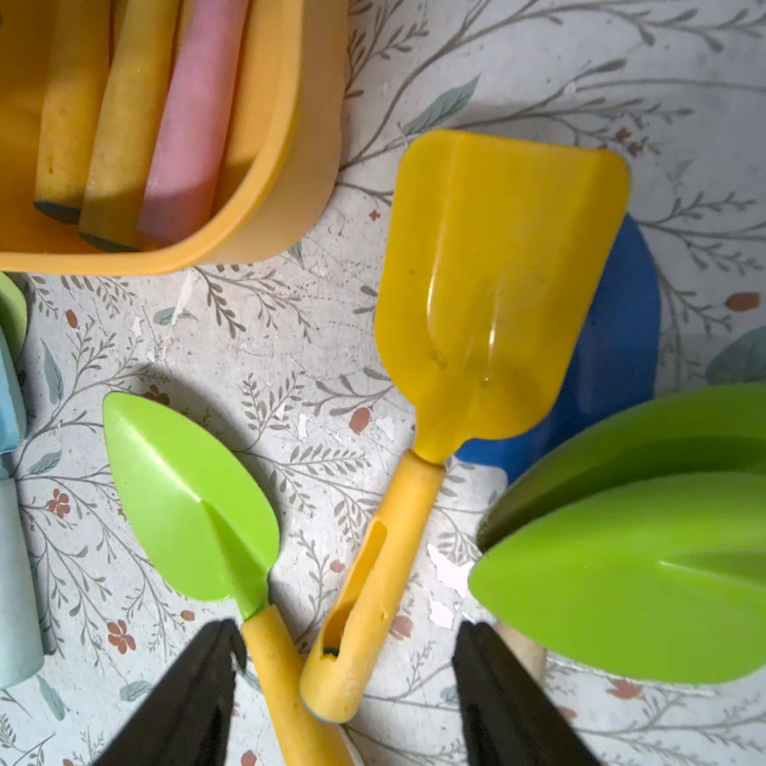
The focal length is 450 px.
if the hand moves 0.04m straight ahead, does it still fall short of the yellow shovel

yes

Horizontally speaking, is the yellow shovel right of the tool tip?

yes

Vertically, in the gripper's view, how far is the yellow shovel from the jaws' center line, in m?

0.072m up

